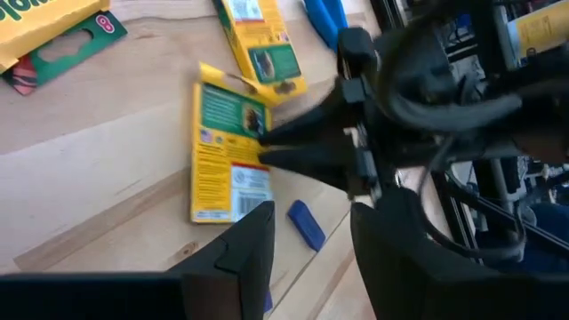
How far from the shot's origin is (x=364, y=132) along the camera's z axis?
0.666ft

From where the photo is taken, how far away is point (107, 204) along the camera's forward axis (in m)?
0.157

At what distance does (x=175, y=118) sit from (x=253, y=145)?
0.209ft

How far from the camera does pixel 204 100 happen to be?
8.16 inches

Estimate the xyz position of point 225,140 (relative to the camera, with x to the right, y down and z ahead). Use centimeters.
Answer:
(-4.6, -1.6, 21.4)

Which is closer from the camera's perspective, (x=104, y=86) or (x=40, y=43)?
(x=40, y=43)

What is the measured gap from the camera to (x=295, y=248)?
0.257 meters

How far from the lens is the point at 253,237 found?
0.248 feet

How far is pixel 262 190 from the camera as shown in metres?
0.232

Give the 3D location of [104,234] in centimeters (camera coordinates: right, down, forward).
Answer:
(-9.8, 3.9, 15.3)

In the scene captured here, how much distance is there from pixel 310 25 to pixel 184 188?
0.829 ft

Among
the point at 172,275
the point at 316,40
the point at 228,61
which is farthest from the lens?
the point at 316,40

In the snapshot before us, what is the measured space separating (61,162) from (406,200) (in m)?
0.184

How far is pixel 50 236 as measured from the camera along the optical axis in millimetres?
137

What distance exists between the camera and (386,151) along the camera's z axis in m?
0.194

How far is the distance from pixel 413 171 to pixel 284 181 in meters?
0.325

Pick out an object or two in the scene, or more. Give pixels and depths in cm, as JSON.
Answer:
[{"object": "yellow-green crayon box", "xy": [226, 152], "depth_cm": 21.2}]
